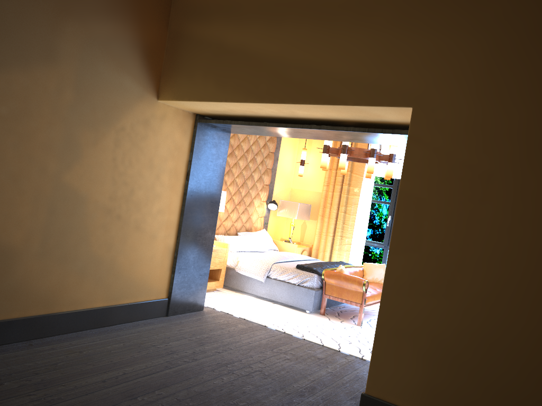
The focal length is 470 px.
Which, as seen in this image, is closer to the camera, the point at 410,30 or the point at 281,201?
the point at 410,30

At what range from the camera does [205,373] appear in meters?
3.68

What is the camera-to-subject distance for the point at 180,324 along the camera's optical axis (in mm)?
4855

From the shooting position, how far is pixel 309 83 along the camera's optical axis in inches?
144

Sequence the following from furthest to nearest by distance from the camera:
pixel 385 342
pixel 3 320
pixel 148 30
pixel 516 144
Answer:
1. pixel 148 30
2. pixel 3 320
3. pixel 385 342
4. pixel 516 144

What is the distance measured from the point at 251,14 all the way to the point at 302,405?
10.4 ft

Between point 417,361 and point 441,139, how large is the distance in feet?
4.83

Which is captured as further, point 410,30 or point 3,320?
point 3,320

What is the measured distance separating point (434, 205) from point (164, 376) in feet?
7.54

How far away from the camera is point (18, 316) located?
12.1 ft

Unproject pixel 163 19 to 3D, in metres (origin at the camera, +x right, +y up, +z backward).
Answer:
(-1.02, 1.84, -4.45)

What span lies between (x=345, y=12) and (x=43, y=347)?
348 cm

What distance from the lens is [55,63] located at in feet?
11.9

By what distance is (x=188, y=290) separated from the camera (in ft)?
17.3

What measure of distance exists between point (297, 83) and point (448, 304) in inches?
78.1

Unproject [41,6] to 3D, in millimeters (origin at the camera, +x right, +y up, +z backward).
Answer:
(-1704, 1530, -3477)

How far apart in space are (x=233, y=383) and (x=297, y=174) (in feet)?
19.8

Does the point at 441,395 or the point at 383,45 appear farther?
the point at 383,45

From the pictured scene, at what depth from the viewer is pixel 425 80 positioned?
3.17 meters

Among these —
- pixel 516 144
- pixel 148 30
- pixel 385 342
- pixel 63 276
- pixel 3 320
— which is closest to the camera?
pixel 516 144

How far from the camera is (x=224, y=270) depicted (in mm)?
6679

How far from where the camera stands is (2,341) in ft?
11.8

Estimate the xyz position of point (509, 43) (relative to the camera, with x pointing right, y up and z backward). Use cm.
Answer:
(148, 105, -290)
